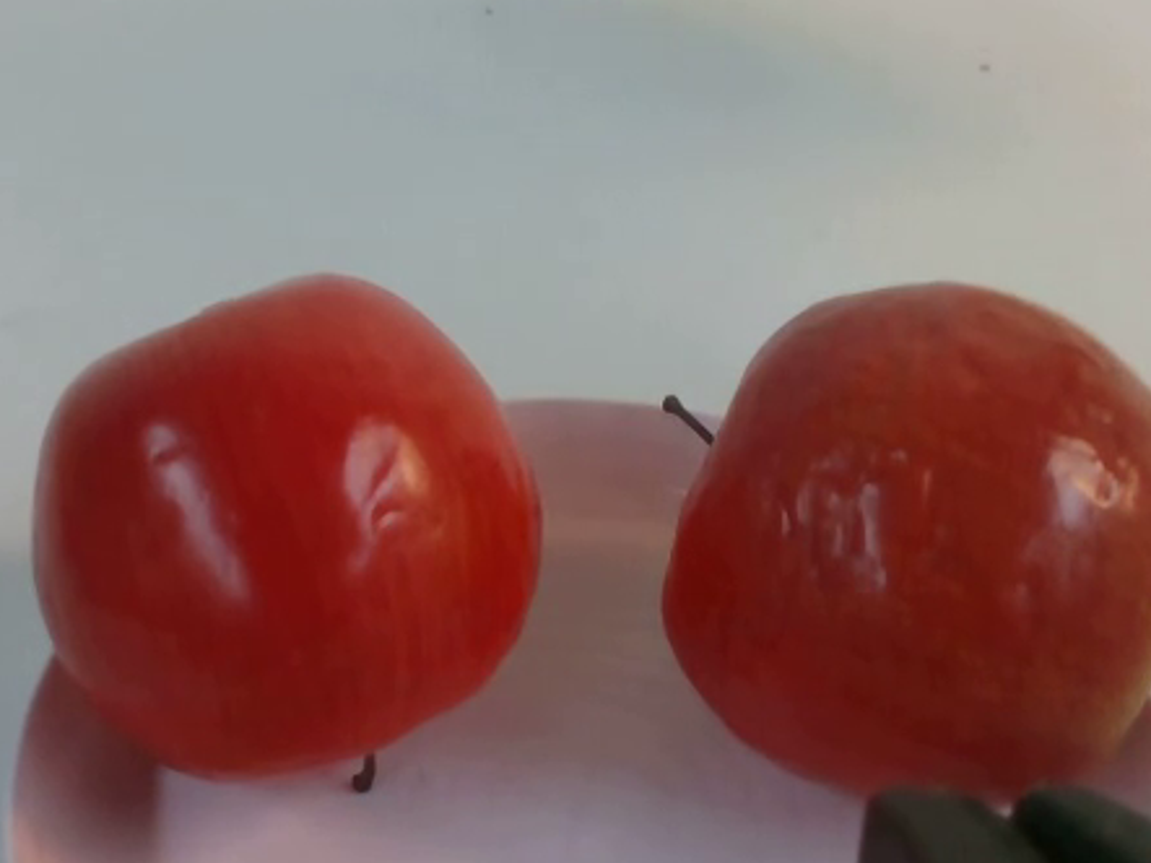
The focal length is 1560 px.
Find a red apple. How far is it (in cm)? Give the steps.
Location: (939, 557)
Opposite edges: (828, 781), (1051, 314)
Apparent size = √((1051 − 828)² + (781 − 314)²) = 518 px
Real size ≈ 6.9 cm
Distance from the camera = focal length × real size ÷ apparent size = 1560 × 6.9 ÷ 518 = 20.8 cm
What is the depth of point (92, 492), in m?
0.214
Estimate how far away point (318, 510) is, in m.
0.207
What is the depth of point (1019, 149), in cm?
41.7
